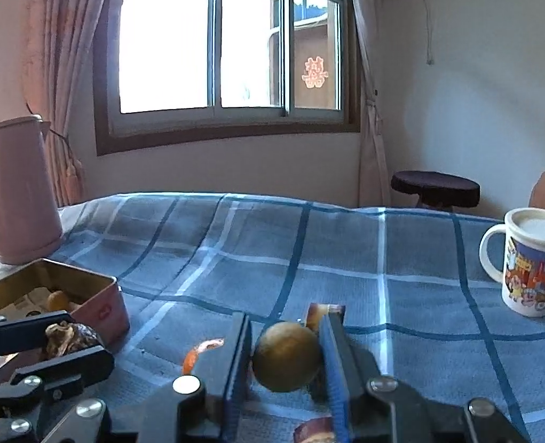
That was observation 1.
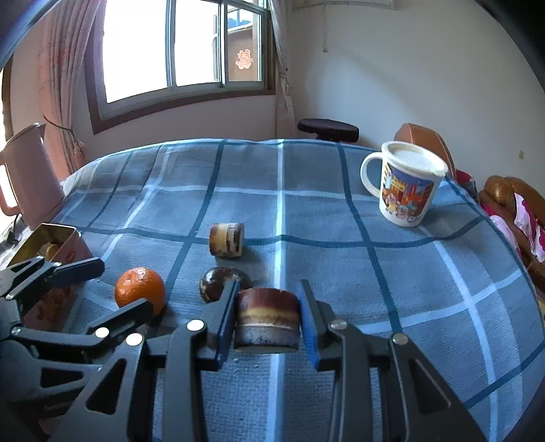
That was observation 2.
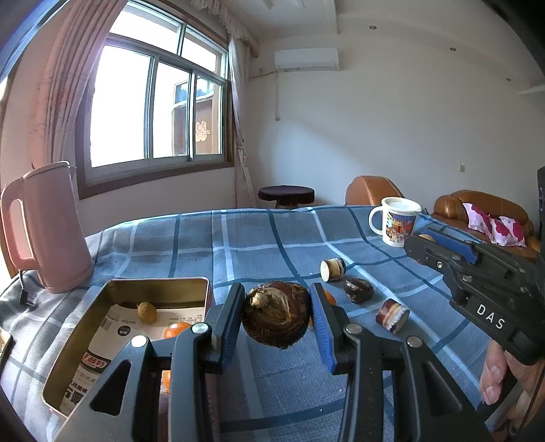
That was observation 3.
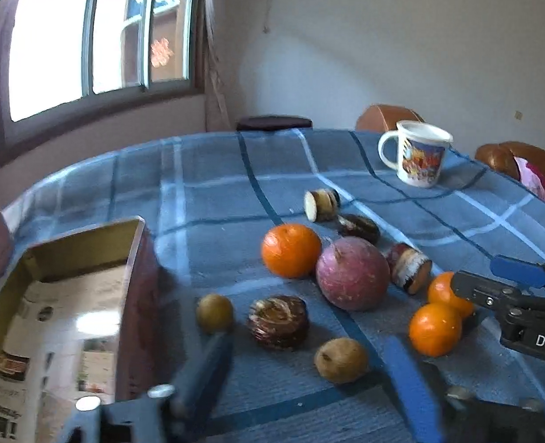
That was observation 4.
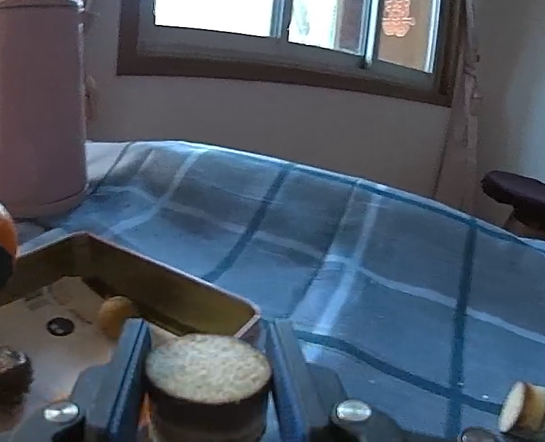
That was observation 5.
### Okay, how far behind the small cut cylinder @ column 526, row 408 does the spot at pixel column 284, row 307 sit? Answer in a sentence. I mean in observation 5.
It's 114 mm deeper.

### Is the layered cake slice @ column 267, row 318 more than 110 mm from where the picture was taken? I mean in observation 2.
no

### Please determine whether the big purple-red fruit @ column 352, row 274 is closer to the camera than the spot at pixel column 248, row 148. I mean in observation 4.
yes

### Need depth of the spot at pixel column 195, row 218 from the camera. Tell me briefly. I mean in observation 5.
Close to 416 mm.

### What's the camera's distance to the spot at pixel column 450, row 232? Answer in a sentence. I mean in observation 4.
It's 283 mm away.

